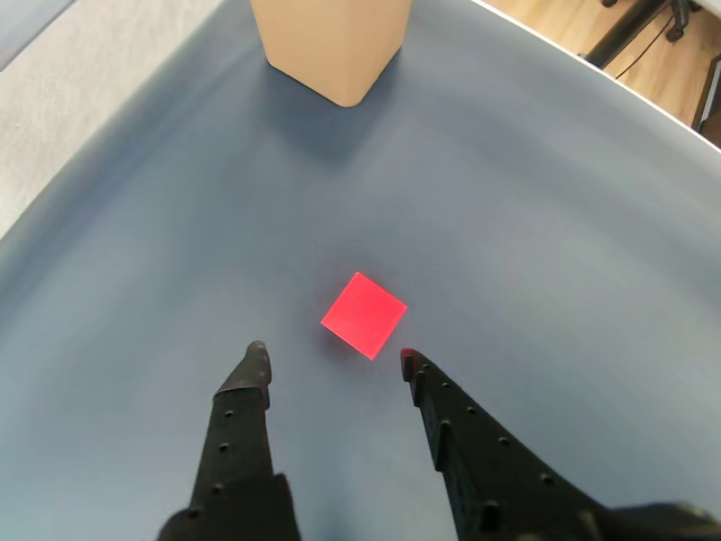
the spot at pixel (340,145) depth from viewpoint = 221 millimeters.
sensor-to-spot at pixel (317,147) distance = 219 millimeters.
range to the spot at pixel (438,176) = 223 millimeters.
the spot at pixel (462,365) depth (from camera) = 197 millimeters.
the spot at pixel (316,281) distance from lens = 200 millimeters.
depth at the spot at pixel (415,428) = 185 millimeters.
